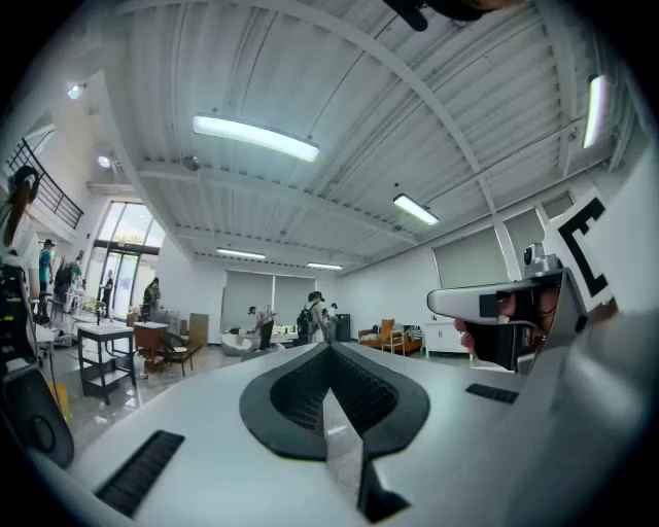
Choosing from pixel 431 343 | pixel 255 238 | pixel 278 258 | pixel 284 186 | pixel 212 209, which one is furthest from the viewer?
pixel 278 258

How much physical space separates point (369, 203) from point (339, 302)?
4.718 metres

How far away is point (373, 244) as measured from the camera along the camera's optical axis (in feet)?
13.799

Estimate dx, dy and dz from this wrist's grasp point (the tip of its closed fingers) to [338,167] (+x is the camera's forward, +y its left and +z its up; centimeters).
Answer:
(172.8, -10.1, 133.1)

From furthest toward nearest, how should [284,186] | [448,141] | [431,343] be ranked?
1. [431,343]
2. [284,186]
3. [448,141]

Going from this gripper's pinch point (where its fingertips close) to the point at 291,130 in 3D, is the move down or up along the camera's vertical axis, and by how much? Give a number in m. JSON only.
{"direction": "up", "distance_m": 1.474}

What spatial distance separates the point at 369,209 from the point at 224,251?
3432 mm

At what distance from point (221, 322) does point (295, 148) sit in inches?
212.21

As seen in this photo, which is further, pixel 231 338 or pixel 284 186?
pixel 231 338

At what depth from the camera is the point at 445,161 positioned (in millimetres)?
1560

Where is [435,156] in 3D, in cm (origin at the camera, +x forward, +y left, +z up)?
(153.4, -135.2, 138.8)

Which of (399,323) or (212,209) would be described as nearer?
(212,209)

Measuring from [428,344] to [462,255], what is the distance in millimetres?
2234

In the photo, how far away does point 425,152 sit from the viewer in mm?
1503

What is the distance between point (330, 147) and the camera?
5.094 ft

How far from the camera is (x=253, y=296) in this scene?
5136mm

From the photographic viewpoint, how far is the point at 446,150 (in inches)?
55.36

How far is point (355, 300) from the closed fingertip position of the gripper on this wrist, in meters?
5.833

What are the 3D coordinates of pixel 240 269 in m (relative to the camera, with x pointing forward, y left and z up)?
(5.015, 3.144, -0.165)

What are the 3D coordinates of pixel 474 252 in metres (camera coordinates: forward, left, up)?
(2.841, -3.353, 0.275)

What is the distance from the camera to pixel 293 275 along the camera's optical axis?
608.5 centimetres

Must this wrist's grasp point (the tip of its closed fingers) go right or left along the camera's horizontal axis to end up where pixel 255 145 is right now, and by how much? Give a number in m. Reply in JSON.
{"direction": "left", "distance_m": 0.859}

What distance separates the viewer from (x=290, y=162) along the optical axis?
5.627 ft

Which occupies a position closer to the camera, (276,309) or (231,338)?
(231,338)

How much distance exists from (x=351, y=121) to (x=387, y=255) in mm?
3818

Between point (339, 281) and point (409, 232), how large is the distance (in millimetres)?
3779

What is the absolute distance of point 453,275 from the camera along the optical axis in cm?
321.2
